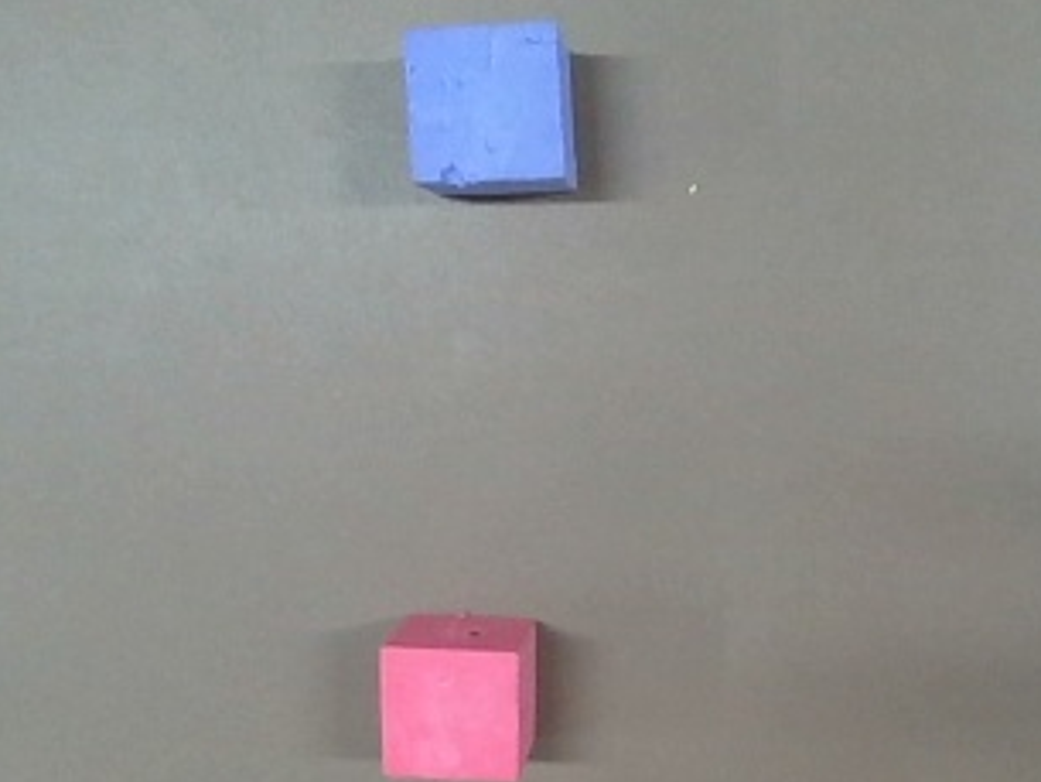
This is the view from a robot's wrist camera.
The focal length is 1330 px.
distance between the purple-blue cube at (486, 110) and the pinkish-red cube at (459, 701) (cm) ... 24.1
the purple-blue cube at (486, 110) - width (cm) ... 6.7
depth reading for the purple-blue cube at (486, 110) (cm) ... 51.6
